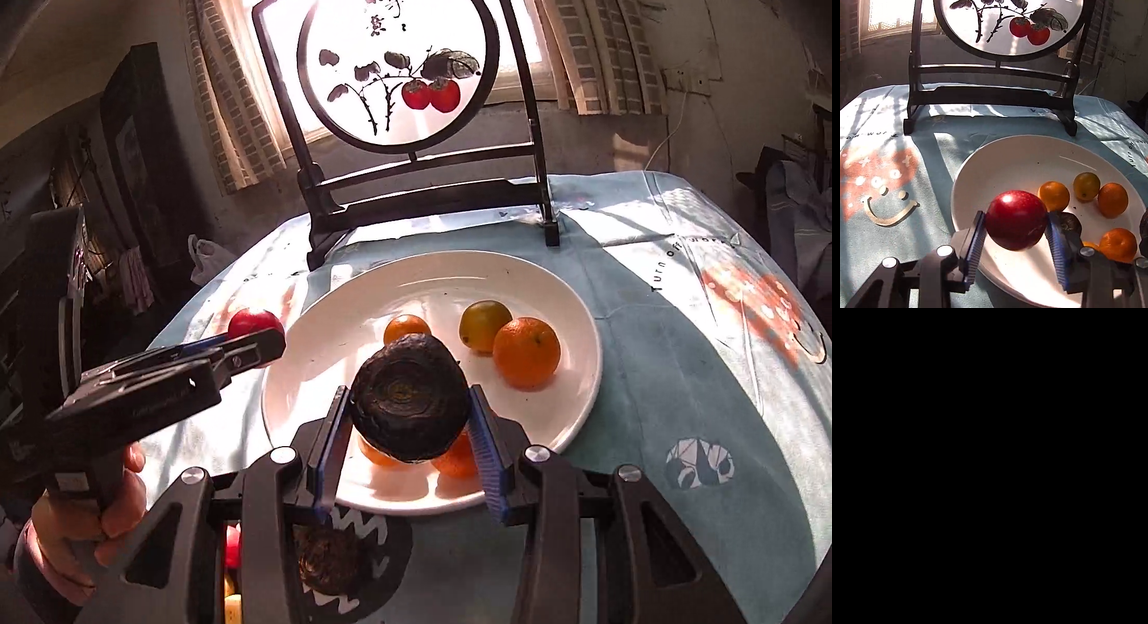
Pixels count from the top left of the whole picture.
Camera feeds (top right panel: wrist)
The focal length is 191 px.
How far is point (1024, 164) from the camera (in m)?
0.288
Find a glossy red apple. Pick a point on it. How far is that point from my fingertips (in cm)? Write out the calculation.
Where the fingertips would meet: pixel (1015, 216), depth: about 13.1 cm
Glossy red apple: pixel (1015, 220), depth: about 10.2 cm
Forward = object depth - fingertip depth = 10.2 - 13.1 = -2.9 cm
Right of the fingertips: about 0.0 cm
Down from the fingertips: about -0.5 cm
Total distance = sqrt(forward^2 + right^2 + down^2) = sqrt((-2.9)^2 + 0.0^2 + (-0.5)^2) = 2.9 cm
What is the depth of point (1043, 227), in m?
0.109
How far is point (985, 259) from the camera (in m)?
0.150
